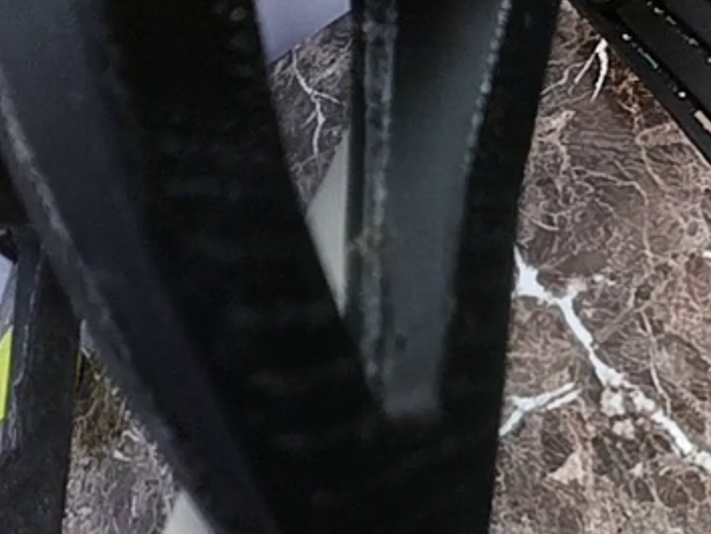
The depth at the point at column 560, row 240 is 345 mm.
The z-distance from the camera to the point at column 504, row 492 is 285 mm.
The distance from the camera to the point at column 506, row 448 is 296 mm.
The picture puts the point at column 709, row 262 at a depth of 285 mm.
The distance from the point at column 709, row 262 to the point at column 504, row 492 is 139 mm.
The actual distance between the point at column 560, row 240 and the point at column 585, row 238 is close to 14 mm.
